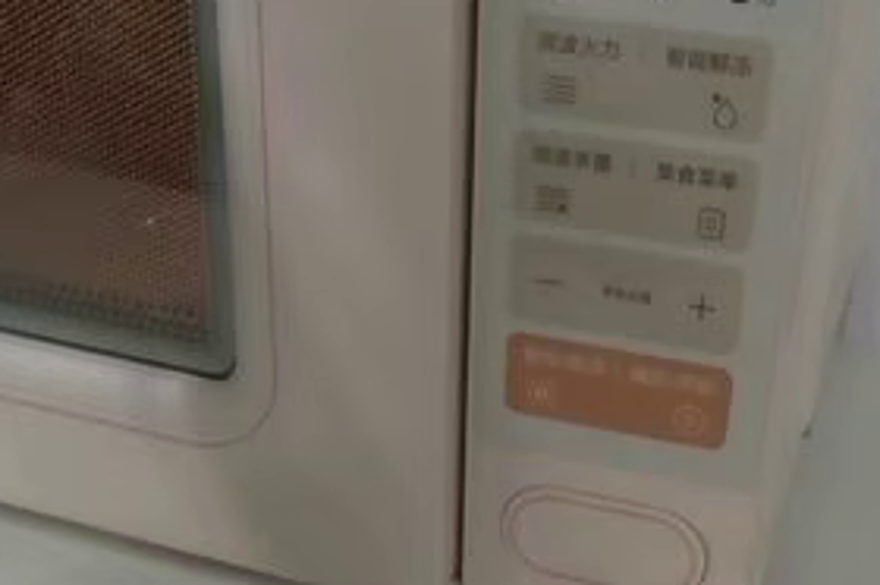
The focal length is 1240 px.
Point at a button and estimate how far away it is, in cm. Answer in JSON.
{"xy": [608, 545], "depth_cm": 33.7}
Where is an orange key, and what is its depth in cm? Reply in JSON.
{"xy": [617, 391], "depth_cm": 31.5}
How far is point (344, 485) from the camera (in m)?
0.353
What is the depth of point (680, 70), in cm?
27.8
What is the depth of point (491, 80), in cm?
29.1
